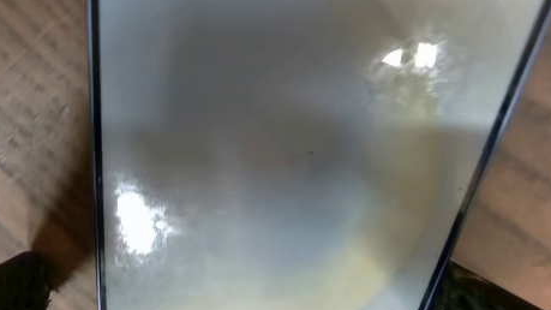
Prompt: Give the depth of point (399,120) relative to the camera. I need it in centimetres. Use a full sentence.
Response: Along the camera's viewing axis, point (399,120) is 8.1 centimetres out.

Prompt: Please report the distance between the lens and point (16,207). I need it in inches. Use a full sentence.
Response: The depth of point (16,207) is 3.3 inches.

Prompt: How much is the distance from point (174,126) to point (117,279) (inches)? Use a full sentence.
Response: Measured point to point, point (174,126) and point (117,279) are 1.7 inches apart.

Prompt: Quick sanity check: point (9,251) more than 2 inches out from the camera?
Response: Yes.

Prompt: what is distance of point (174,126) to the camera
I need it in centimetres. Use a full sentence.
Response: The estimated depth of point (174,126) from the camera is 7.8 centimetres.

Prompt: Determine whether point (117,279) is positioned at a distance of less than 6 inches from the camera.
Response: Yes.

